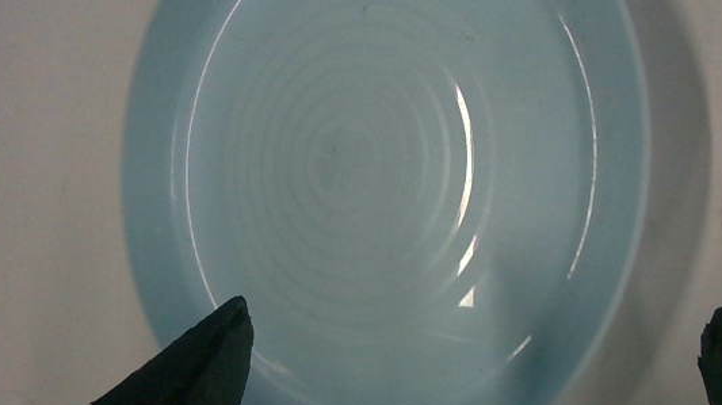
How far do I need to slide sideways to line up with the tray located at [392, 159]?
2.1 cm left
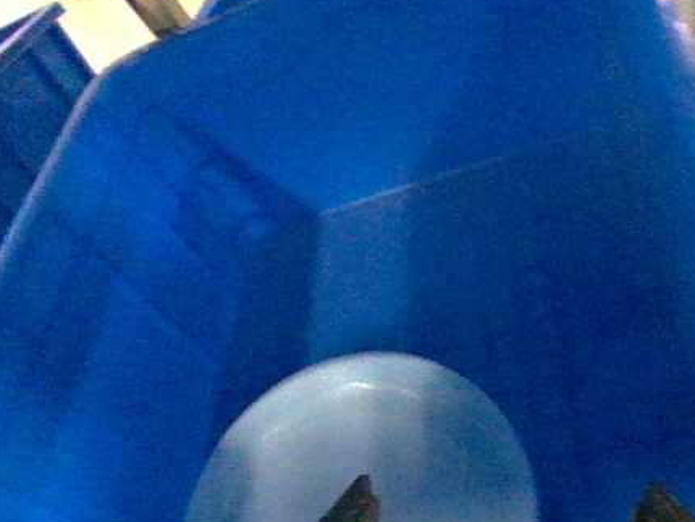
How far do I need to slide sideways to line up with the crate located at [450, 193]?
1.1 cm left
